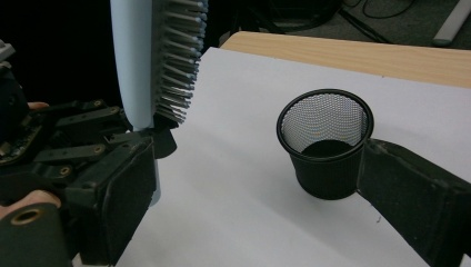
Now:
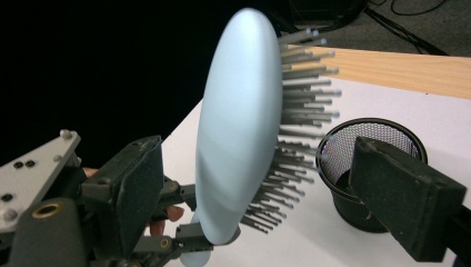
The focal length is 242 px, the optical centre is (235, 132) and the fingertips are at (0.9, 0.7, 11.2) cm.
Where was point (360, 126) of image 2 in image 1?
[322, 96]
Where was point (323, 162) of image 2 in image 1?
[285, 131]
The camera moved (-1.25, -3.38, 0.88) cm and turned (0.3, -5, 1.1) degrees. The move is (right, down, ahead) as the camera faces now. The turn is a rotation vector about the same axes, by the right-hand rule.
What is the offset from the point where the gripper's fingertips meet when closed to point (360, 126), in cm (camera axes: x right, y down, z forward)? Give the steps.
In image 1: (322, 96)
Lens distortion: small
With the camera's turn undone = (322, 96) rotated by (-0.3, 5, -1.1) degrees = (346, 94)
Shift in y = 94 - 126 = -32 px
Pixels from centre = 94 - 132 = -38 px
Depth = (focal length * move down - pixels from centre * move ahead) / shift = (242 * (-3.38) - (-38) * 0.88) / (-32) = (-817.96 - (-33.44)) / (-32) = -784.52 / (-32) = 24.5 cm
Right of the camera ~ 12.8 cm
Down from the camera ~ -0.7 cm
From the fingertips = (right, down, depth) - fingertips = (12.8, -0.7, 24.5) - (0.9, 0.7, 11.2) = (11.9, -1.4, 13.3) cm
Between the fingers? no
